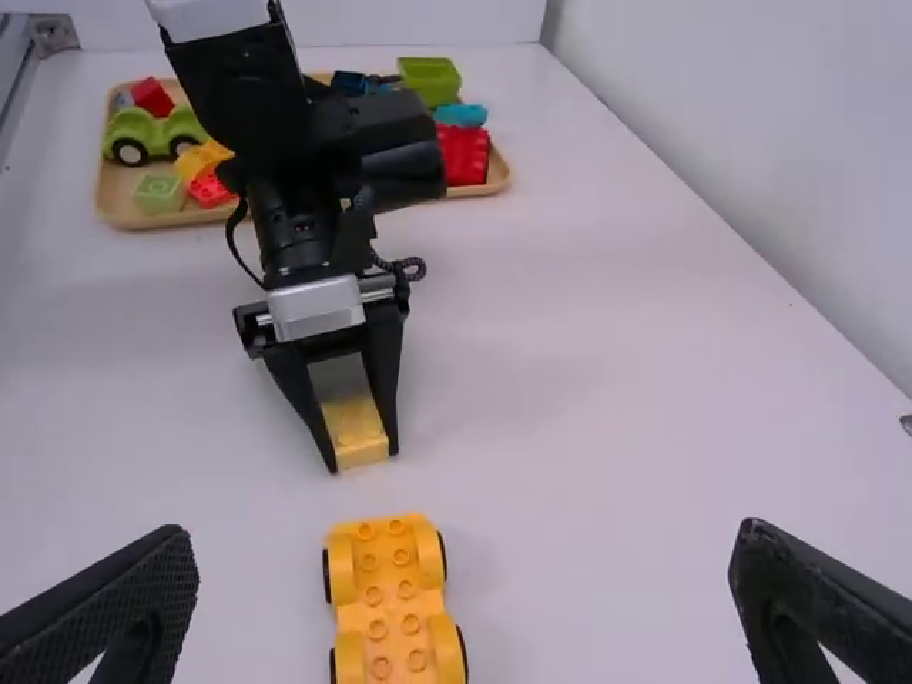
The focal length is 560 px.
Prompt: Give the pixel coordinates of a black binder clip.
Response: This image doesn't seem to have a black binder clip in it.

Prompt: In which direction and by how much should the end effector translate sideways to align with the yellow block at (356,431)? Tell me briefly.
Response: Something like 6.2 cm to the left.

